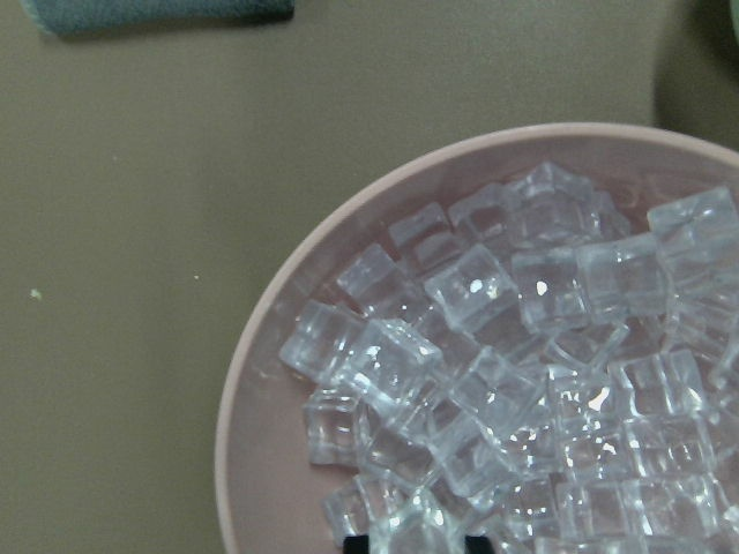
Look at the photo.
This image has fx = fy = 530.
How far back from the lens is the point at x=297, y=538? (in metres) Just the number.
0.184
Please estimate how far the point at x=133, y=237 lies from the point at x=177, y=477. (in metres) Just the number.
0.121
Would you say the point at x=284, y=54 or the point at x=521, y=477 is farther from the camera?
point at x=284, y=54
